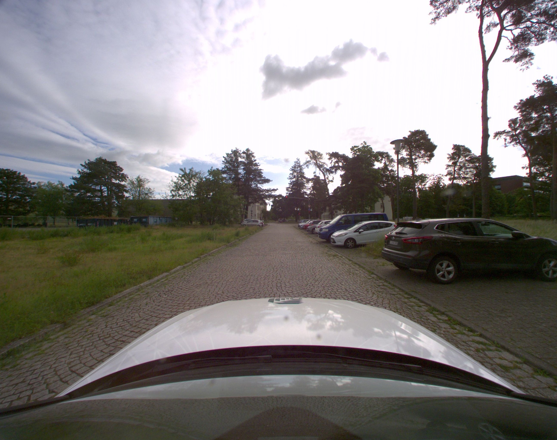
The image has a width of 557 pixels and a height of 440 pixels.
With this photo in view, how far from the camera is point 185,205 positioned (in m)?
32.5

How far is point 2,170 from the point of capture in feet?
199

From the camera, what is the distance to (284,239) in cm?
1568

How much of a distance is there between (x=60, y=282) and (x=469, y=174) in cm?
7828

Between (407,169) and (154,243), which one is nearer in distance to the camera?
(154,243)

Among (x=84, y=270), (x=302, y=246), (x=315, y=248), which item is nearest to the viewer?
(x=84, y=270)

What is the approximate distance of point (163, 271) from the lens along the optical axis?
6.11 meters

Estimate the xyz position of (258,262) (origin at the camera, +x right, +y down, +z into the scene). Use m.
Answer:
(-0.85, 1.52, 7.26)

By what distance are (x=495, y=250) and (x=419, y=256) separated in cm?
180

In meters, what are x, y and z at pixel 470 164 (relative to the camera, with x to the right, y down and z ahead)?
(49.01, -13.89, 54.41)

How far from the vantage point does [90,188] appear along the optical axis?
52.6 meters

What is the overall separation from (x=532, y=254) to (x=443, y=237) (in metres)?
2.22

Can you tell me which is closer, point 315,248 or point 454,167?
point 315,248

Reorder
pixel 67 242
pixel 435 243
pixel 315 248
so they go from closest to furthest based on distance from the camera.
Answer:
pixel 435 243, pixel 315 248, pixel 67 242

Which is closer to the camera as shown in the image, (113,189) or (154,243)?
(154,243)

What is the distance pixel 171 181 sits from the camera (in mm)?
35496

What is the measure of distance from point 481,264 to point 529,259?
48.8 inches

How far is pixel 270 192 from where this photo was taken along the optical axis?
6030cm

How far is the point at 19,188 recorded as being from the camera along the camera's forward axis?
5900 centimetres

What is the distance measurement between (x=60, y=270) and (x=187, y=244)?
545 cm

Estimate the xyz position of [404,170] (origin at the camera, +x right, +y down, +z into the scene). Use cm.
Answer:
(3506, -1364, 5995)

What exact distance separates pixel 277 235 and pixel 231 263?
41.1ft

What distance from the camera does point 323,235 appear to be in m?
14.1
